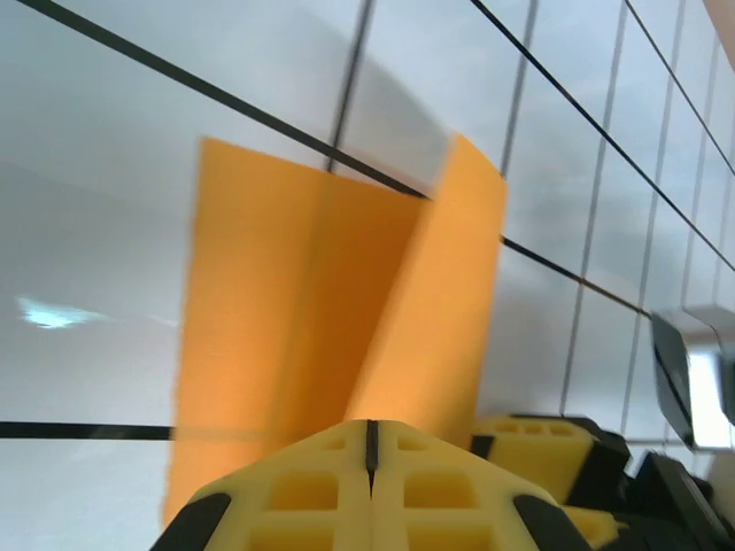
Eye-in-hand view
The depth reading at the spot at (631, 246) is 333mm.
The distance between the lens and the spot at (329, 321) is 165mm.
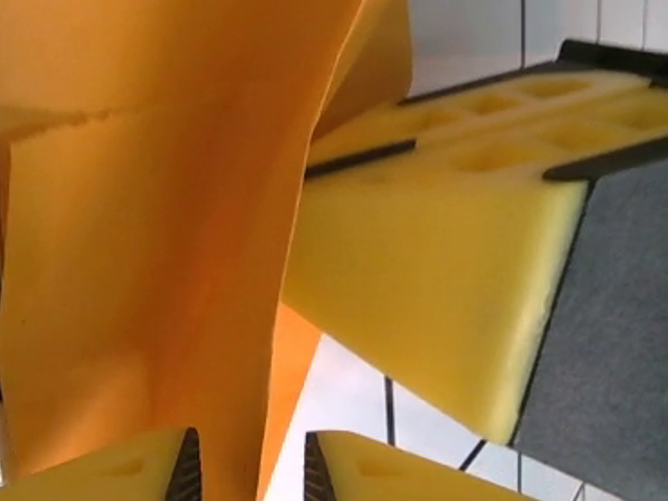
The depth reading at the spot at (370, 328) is 99mm.
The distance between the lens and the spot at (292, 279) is 106mm.
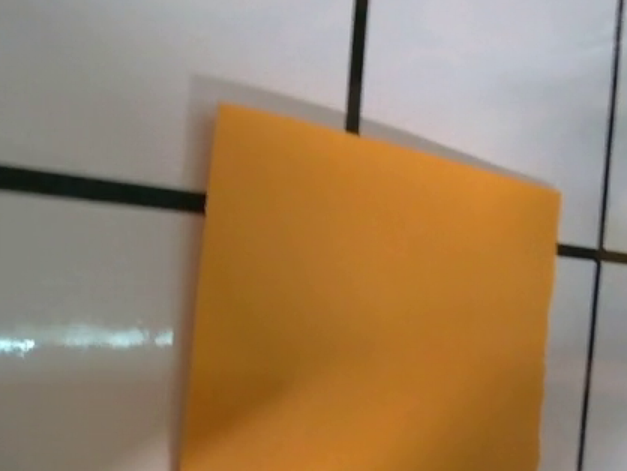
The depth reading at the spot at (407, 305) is 135mm.
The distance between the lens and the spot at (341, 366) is 125mm.
